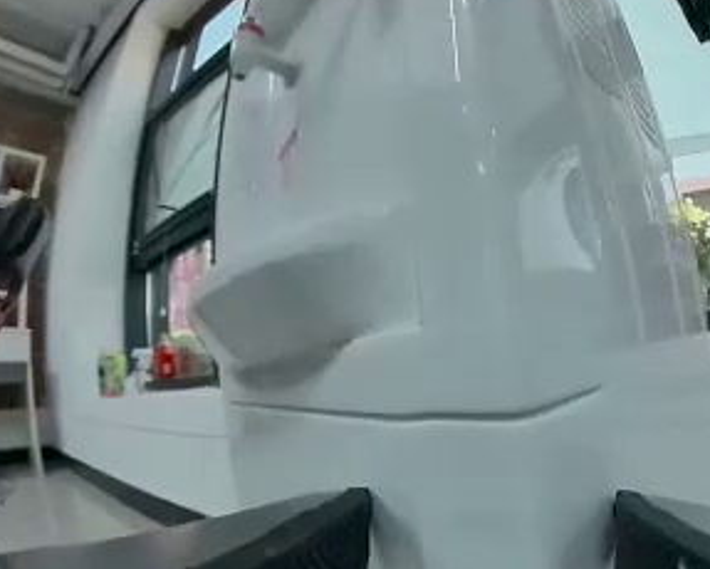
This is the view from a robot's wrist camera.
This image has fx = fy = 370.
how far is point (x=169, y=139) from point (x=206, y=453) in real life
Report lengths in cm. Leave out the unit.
177.7
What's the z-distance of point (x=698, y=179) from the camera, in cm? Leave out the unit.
55.0
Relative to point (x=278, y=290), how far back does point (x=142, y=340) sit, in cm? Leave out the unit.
184.8
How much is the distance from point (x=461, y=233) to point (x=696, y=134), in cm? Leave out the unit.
85.5
